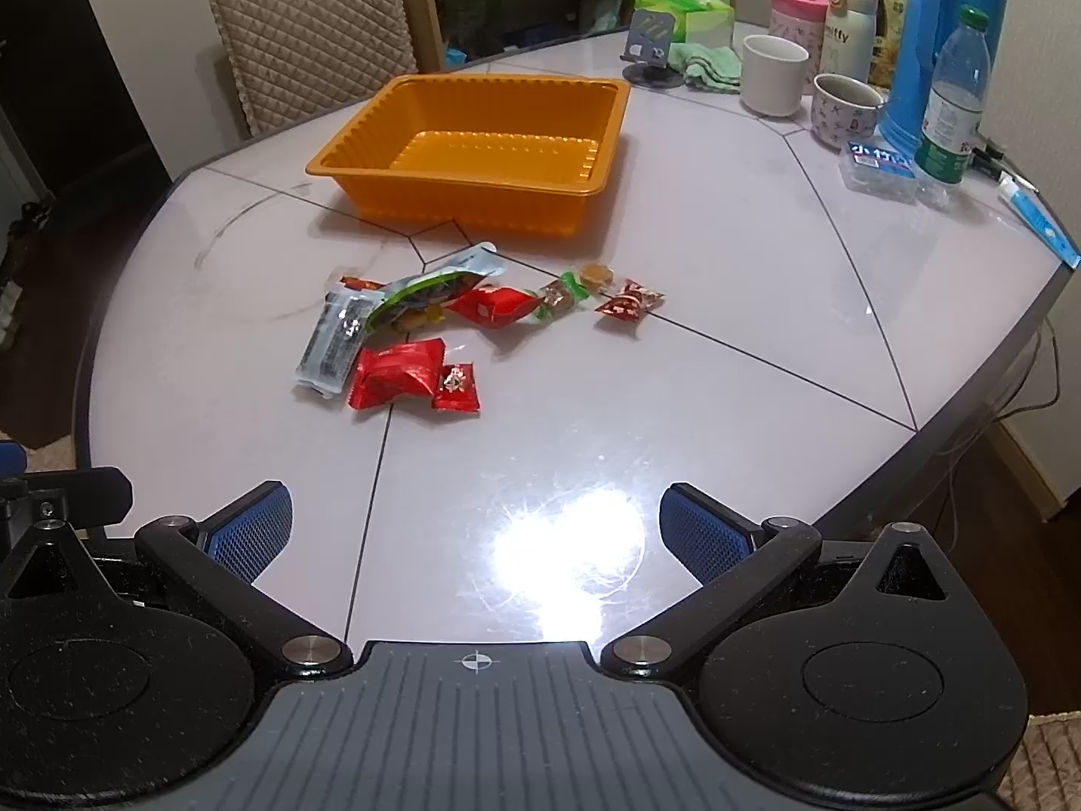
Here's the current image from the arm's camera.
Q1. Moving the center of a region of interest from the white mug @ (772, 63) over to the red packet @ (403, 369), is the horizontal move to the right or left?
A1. left

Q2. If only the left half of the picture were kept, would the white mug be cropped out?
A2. yes

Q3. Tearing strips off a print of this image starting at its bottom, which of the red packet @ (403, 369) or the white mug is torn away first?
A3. the red packet

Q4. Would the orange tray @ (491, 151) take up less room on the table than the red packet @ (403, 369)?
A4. no

